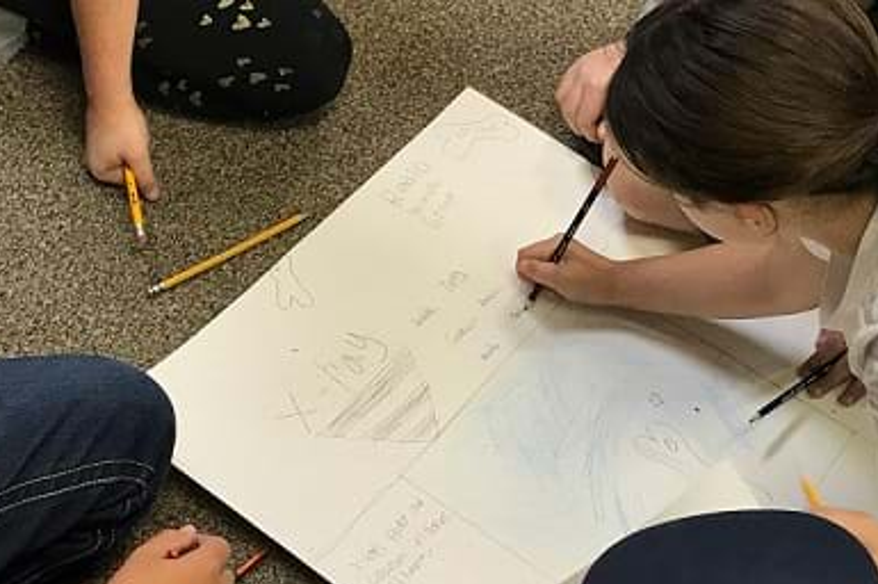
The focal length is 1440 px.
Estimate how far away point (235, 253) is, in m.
1.075
